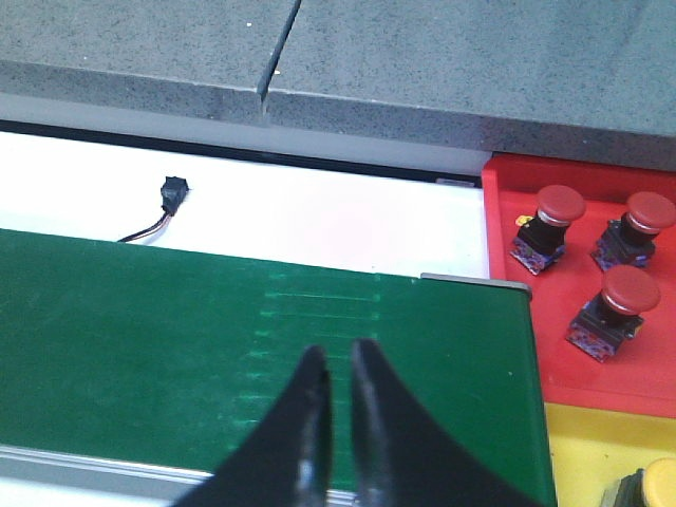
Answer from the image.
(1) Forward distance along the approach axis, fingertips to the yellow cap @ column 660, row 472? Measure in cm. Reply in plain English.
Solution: The forward offset of the yellow cap @ column 660, row 472 from the gripper's fingertips along the gripper's pointing direction is 9.4 cm.
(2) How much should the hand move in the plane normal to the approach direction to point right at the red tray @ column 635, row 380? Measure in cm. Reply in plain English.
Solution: In gripper coordinates, pointing the fingers straight at the red tray @ column 635, row 380 calls for a shift of 22.2 cm to the right and 16.6 cm down.
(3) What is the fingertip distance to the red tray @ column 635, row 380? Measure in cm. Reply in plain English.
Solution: Measured from the fingertips, the red tray @ column 635, row 380 is 36.6 cm away.
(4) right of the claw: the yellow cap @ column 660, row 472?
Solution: Yes.
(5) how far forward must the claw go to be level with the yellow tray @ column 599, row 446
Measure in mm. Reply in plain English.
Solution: Along where the gripper points, the separation between its tips and the yellow tray @ column 599, row 446 is 196 mm.
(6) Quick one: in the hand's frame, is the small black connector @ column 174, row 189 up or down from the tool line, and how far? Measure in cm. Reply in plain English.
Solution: The gripper's vertical error to the small black connector @ column 174, row 189, expressed in its own frame, is 5.6 cm down.
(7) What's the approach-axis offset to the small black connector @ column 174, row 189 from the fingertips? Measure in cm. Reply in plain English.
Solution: The approach depth from the fingertips to the small black connector @ column 174, row 189 is about 38.1 cm.
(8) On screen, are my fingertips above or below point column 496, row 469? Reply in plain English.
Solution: In the frame, the fingertips are above point column 496, row 469.
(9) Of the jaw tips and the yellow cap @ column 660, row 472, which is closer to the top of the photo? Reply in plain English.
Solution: The jaw tips are nearer the top of the photo than the yellow cap @ column 660, row 472.
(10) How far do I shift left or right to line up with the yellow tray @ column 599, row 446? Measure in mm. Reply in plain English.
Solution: To line the gripper up with the yellow tray @ column 599, row 446, it needs to move 180 mm to the right.
